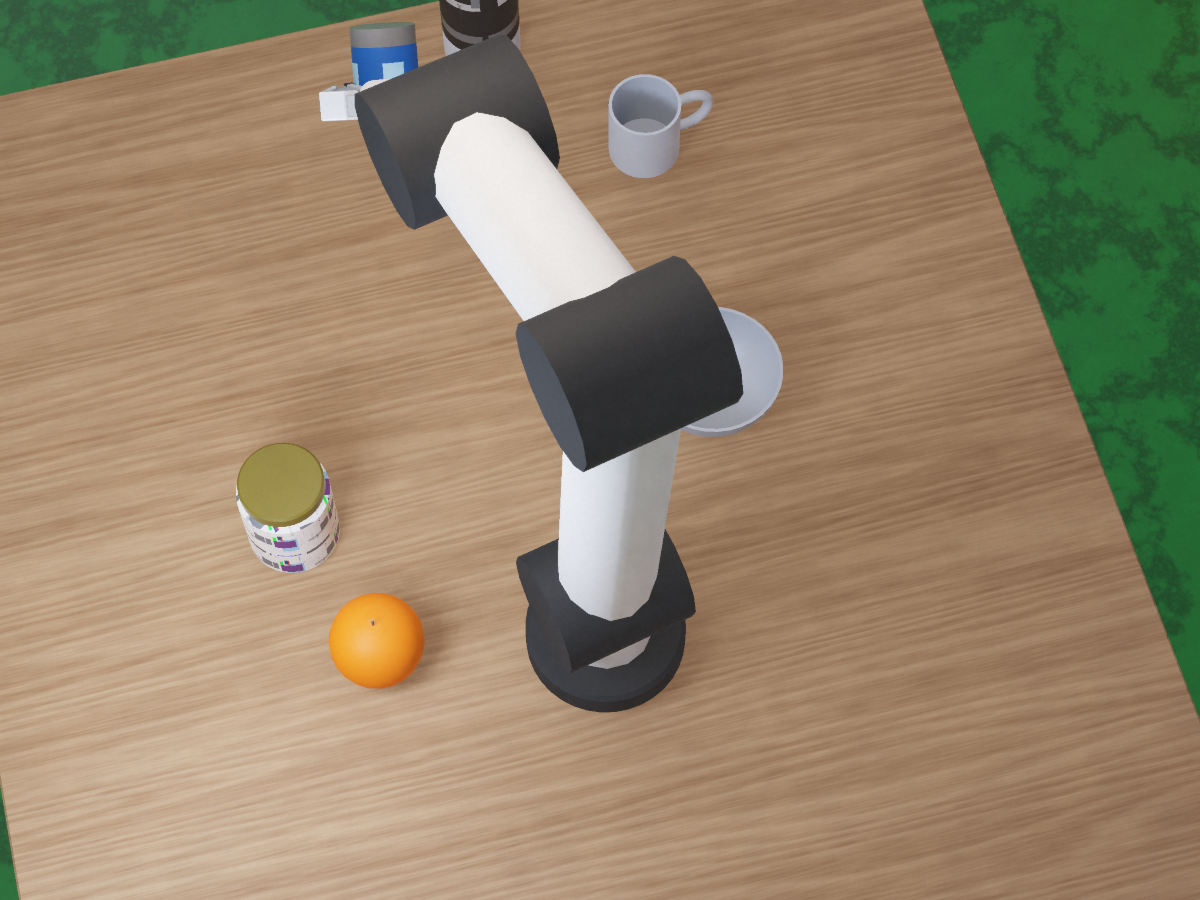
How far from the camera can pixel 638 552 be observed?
190.5 cm

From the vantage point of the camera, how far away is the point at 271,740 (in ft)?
7.11

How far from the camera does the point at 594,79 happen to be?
2460 mm

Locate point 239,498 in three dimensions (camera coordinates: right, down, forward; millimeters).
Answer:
(-311, 42, 2151)

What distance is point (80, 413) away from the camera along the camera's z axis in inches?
90.69

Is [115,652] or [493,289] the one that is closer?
[115,652]

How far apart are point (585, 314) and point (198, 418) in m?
0.77

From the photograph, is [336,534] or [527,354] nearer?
[527,354]

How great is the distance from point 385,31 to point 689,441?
1.610 feet

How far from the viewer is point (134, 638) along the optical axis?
2.21m

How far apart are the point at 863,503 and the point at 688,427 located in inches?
6.88

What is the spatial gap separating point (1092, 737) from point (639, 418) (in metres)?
0.73

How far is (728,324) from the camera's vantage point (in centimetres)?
230.4

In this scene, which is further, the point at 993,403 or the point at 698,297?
the point at 993,403

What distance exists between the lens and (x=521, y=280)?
168.9cm

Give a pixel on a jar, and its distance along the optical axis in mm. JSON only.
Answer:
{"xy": [287, 507], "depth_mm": 2139}

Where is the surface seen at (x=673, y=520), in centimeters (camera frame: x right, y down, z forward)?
(6.6, 6.4, 225.5)

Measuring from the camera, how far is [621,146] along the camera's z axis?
2.38 metres
